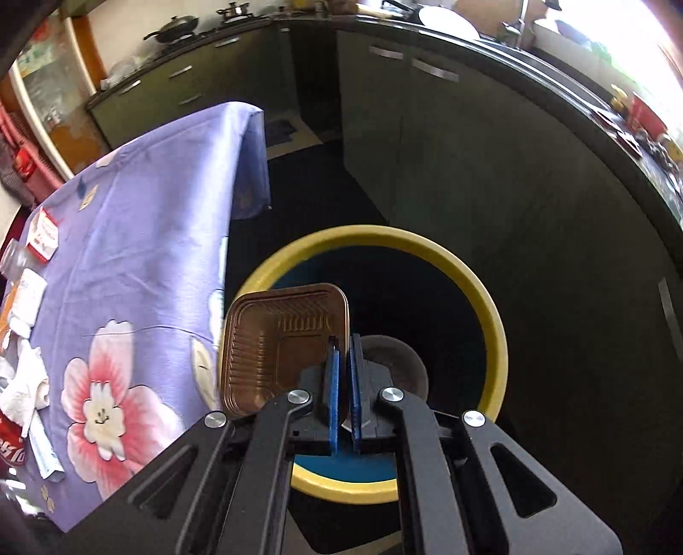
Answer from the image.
Input: Point to the yellow-rimmed bin, then give the depth in millimetres. Write "not visible" for anything that's not in the picture.
Output: (497,337), 183 mm
Input: Point to a brown plastic tray. Write "not visible" for anything that's not in the picture.
Output: (273,342)
